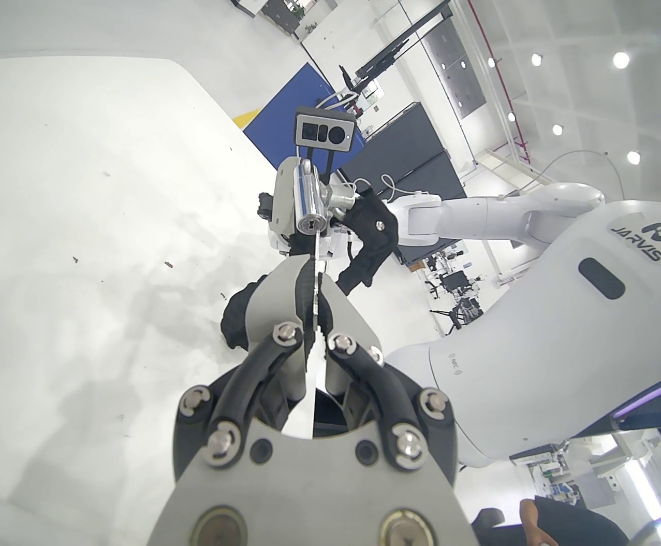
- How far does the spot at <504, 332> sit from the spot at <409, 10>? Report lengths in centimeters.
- Just about 716.0cm.
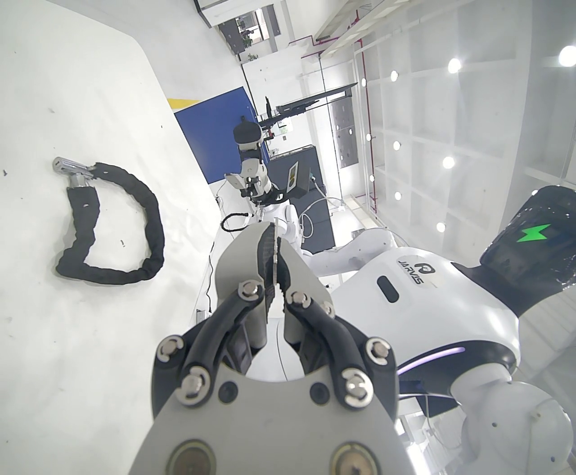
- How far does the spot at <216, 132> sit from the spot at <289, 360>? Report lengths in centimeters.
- Just about 113.1cm.
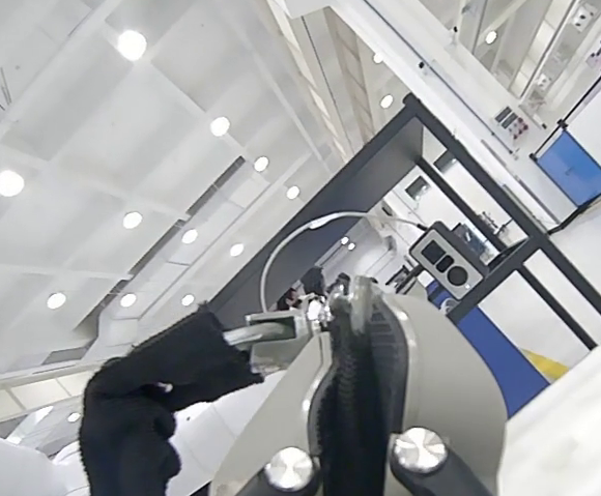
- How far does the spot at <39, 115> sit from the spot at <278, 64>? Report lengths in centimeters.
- Just about 253.1cm.
